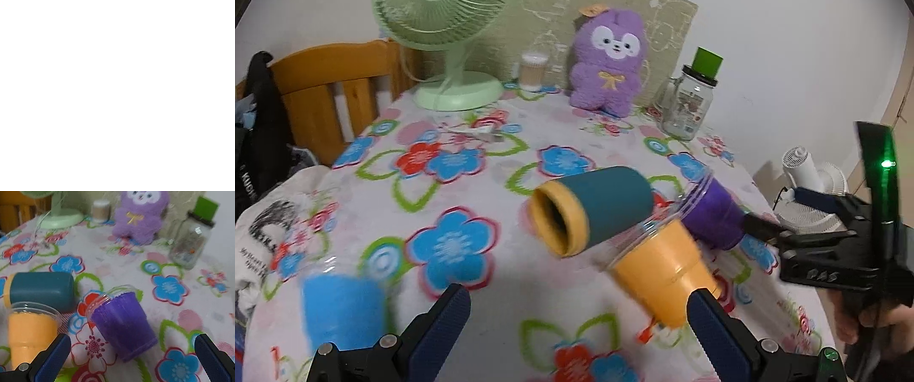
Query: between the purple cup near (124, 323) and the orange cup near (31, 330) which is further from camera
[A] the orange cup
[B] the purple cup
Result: B
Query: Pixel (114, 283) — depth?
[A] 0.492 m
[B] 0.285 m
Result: B
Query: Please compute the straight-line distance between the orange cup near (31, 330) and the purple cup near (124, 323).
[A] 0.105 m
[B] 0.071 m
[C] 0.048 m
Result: A
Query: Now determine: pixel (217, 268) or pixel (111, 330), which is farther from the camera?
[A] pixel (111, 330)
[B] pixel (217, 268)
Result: B
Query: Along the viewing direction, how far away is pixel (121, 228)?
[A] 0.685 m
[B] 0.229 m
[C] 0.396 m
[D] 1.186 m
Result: C
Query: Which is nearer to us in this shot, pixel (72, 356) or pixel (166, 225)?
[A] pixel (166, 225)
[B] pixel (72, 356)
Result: B
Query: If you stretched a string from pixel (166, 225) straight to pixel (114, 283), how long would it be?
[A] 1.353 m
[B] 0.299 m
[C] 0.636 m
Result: B
